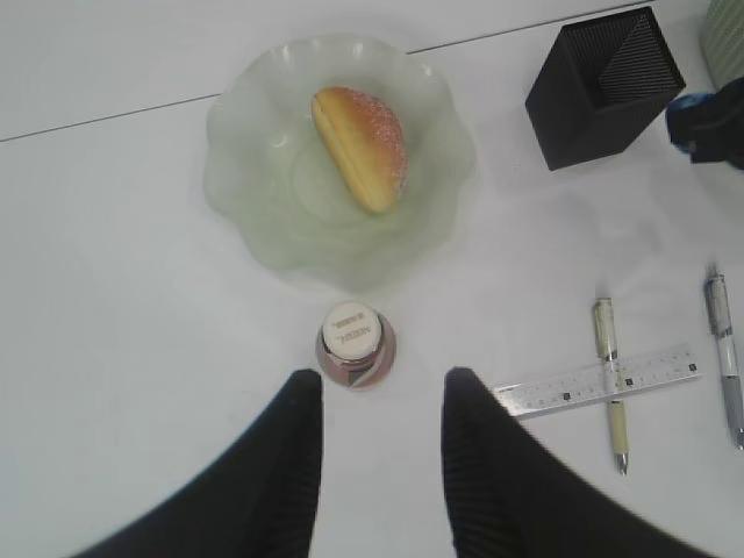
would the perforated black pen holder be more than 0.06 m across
Yes.
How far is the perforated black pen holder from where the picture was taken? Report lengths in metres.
Roughly 0.506 m.
